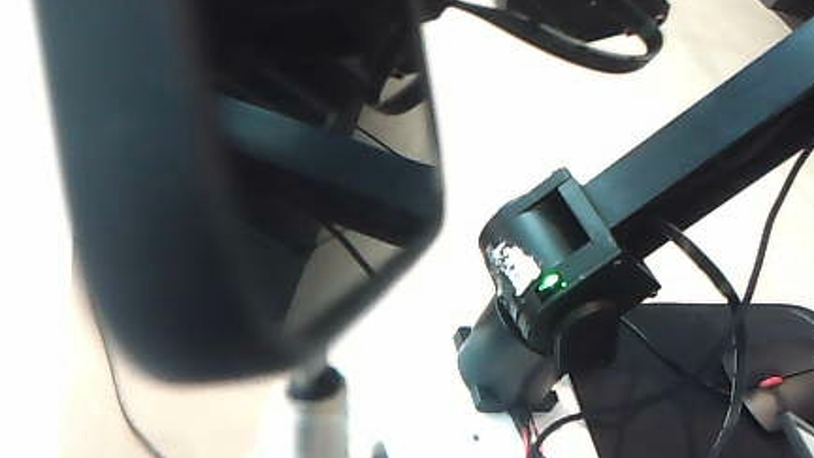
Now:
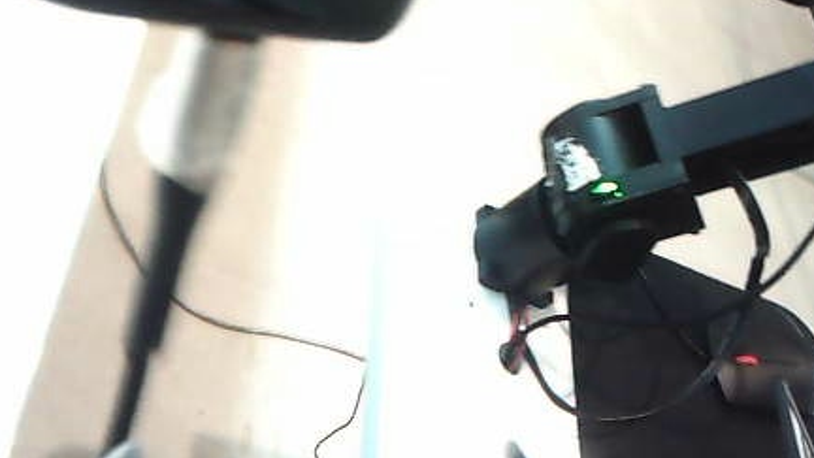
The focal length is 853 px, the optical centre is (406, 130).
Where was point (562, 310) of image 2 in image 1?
[571, 405]
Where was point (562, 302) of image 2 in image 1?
[569, 396]
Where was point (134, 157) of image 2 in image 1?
hidden
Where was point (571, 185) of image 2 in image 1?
[518, 289]
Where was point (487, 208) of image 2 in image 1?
[462, 330]
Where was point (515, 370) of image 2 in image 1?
out of view
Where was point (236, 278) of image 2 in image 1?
hidden
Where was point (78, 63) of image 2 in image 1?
[8, 353]
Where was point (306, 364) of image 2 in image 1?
out of view
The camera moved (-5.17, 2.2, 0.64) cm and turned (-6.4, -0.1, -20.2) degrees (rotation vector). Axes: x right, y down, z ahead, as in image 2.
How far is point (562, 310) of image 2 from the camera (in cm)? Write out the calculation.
Match in image 1: (571, 405)
Lens distortion: small
With the camera's turn undone = (571, 405) rotated by (6.4, 0.1, 20.2) degrees = (482, 343)
Parallax in x = 482 − 562 = -80 px
Pixels from centre = 482 − 406 = 76 px
Depth = (focal length × move right − pixels from centre × move ahead) ÷ parallax = (853 × (-5.17) − 76 × 0.64) ÷ (-80) = (-4410.01 − 48.64) ÷ (-80) = -4458.65 ÷ (-80) = 55.7 cm
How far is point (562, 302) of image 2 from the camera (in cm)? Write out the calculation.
Match in image 1: (569, 396)
Lens distortion: small
With the camera's turn undone = (569, 396) rotated by (6.4, 0.1, 20.2) degrees = (483, 335)
Parallax in x = 483 − 562 = -79 px
Pixels from centre = 483 − 406 = 77 px
Depth = (focal length × move right − pixels from centre × move ahead) ÷ parallax = (853 × (-5.17) − 77 × 0.64) ÷ (-79) = (-4410.01 − 49.28) ÷ (-79) = -4459.29 ÷ (-79) = 56.4 cm
